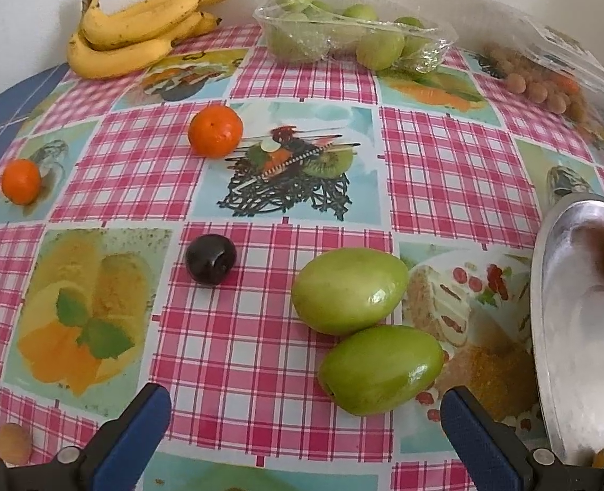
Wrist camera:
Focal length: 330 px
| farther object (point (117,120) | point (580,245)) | Point (117,120) |
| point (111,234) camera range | 18.7cm |
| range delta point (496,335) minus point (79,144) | -8.7cm |
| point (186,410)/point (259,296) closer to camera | Point (186,410) |
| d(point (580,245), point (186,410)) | 28.2cm |
